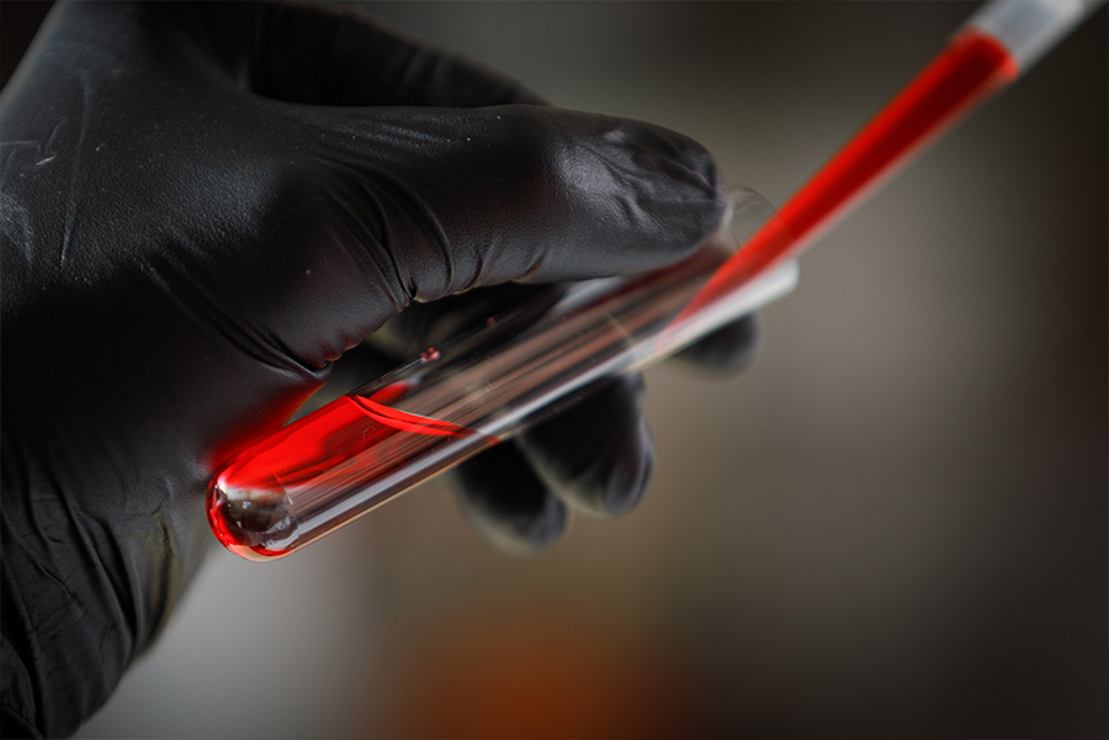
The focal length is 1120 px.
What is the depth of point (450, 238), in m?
0.156
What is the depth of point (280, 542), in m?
0.149
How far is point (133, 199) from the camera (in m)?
0.152
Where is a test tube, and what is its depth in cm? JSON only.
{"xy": [473, 396], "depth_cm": 16.2}
